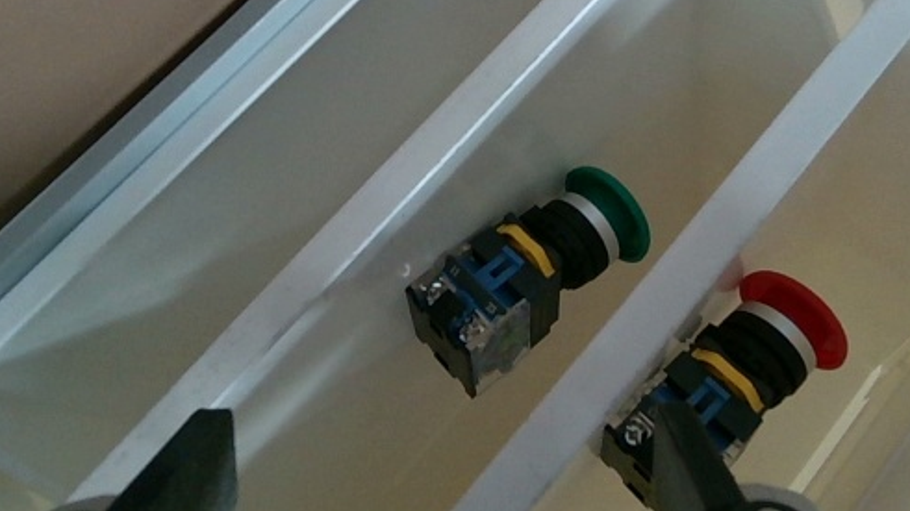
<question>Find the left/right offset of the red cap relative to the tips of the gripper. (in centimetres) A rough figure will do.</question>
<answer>right by 10</answer>
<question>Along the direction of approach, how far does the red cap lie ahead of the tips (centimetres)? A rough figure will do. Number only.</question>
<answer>6</answer>
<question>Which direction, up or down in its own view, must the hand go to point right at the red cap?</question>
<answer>up</answer>
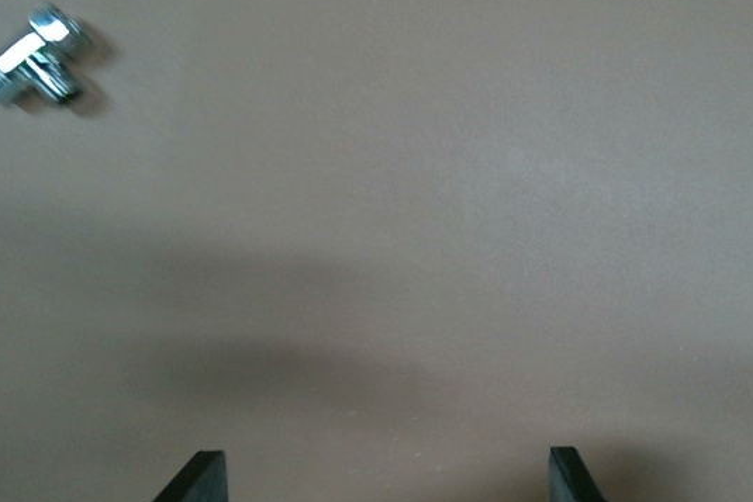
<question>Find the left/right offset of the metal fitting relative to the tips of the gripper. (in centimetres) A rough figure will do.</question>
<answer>left by 19</answer>
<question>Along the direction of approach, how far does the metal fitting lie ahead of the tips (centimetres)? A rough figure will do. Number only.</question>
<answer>13</answer>
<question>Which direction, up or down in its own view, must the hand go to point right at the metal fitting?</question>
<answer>up</answer>
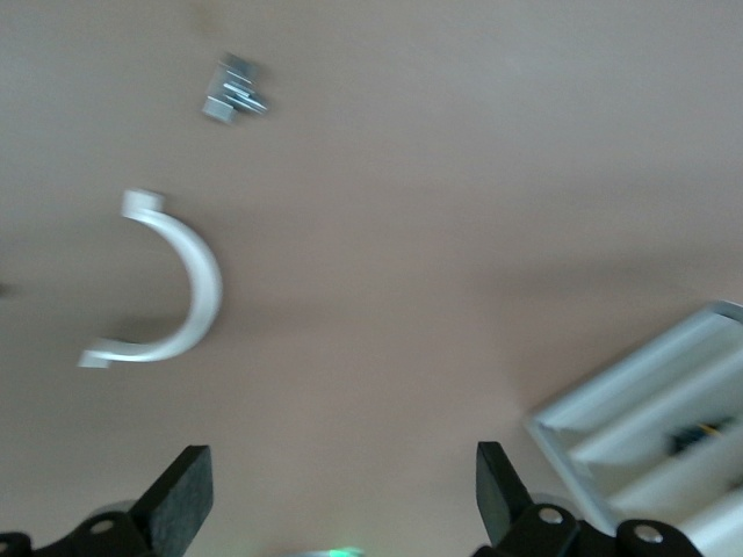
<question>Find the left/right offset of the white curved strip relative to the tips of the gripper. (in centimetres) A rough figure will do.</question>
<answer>left by 21</answer>
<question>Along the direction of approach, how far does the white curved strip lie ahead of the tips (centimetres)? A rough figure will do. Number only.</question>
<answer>28</answer>
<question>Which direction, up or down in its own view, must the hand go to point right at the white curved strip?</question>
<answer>up</answer>
